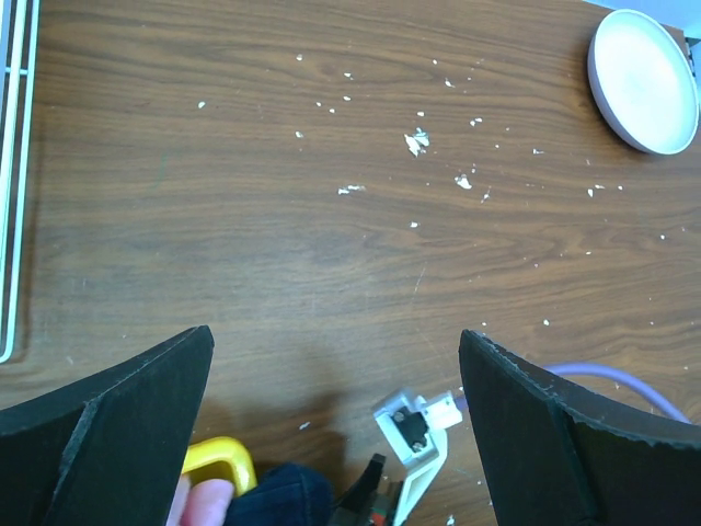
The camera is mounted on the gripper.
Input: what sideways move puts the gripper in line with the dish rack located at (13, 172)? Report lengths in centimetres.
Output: 22.6 cm left
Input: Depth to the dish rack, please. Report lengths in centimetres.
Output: 28.8 cm
